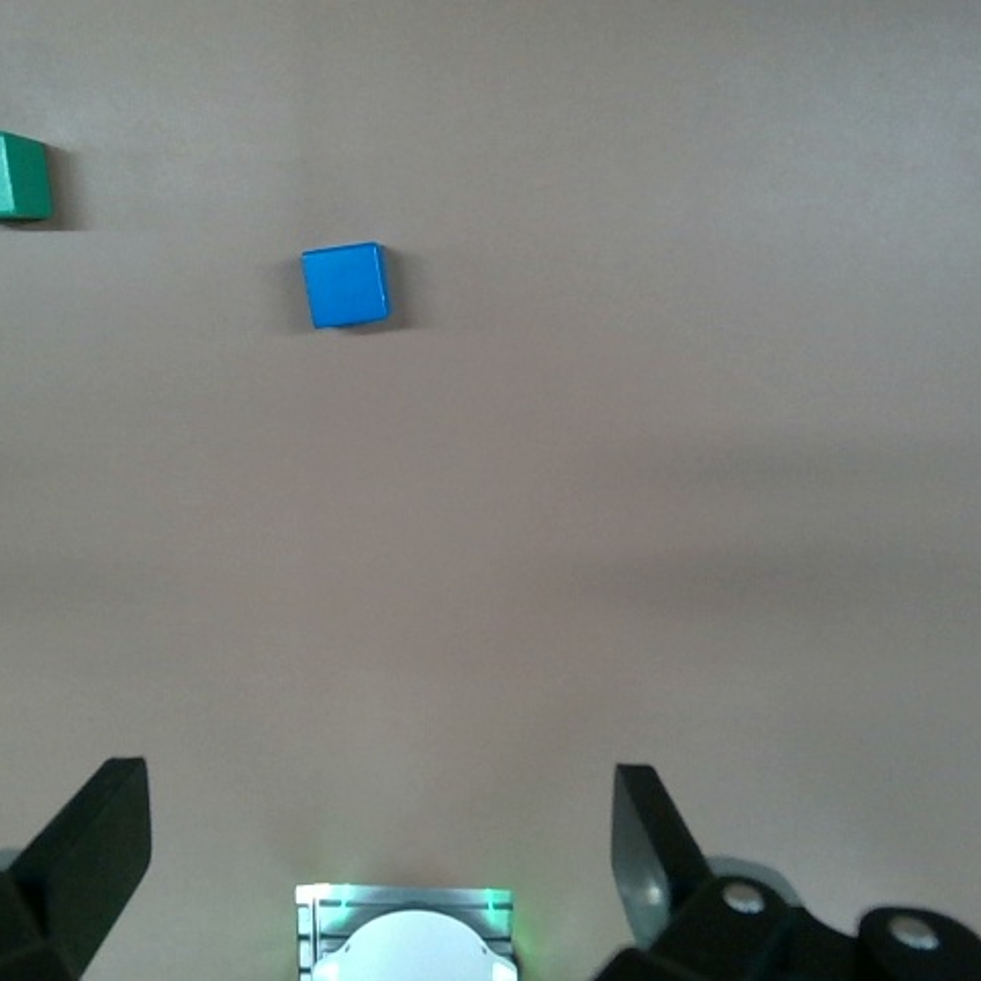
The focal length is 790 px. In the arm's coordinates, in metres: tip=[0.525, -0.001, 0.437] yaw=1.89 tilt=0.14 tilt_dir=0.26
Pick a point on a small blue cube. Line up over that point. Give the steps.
Small blue cube: pixel (344, 274)
Spot straight below the gripper: (426, 421)
Offset right in the picture ≈ -0.051 m
Offset up in the picture ≈ 0.105 m
Picture right, in the arm's axes = (cos(yaw), sin(yaw)) = (cos(1.89), sin(1.89)) = (-0.314, 0.949)
Picture up, in the arm's axes = (-sin(yaw), cos(yaw)) = (-0.949, -0.314)
Move = offset right × picture right + offset up × picture up = -0.051 × (-0.314, 0.949) + 0.105 × (-0.949, -0.314) = (-0.084, -0.081) m
Target = tip + move = (0.525, -0.001) + (-0.084, -0.081) = (0.441, -0.082) m
Length of the move = √((-0.084)² + (-0.081)²) = 0.117 m
Lined up already (within 0.02 m)? 0.117 ≥ 0.02, so no
